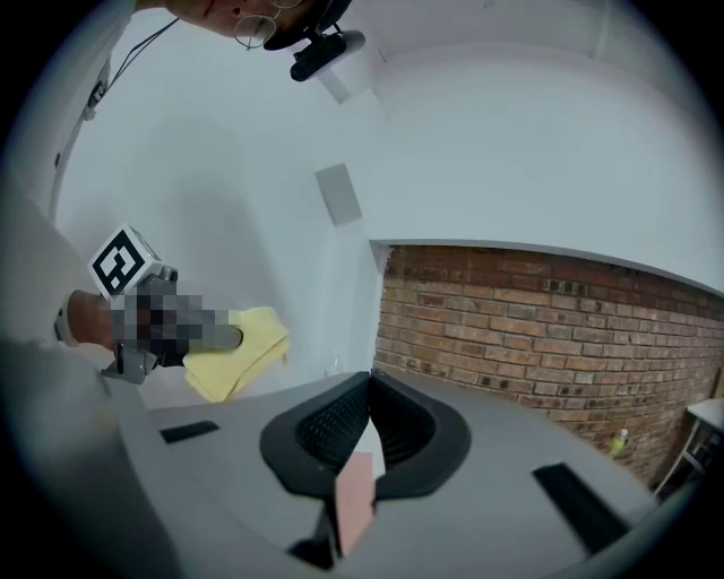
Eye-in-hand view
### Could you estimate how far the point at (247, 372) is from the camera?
Maybe 0.170 m.

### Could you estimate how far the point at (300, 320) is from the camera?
Maybe 0.618 m.

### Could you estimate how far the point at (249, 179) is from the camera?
Maybe 0.387 m.

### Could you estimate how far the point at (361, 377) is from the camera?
Maybe 0.099 m.

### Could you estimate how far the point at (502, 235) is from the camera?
Maybe 0.457 m.

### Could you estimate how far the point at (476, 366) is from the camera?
Maybe 0.585 m.

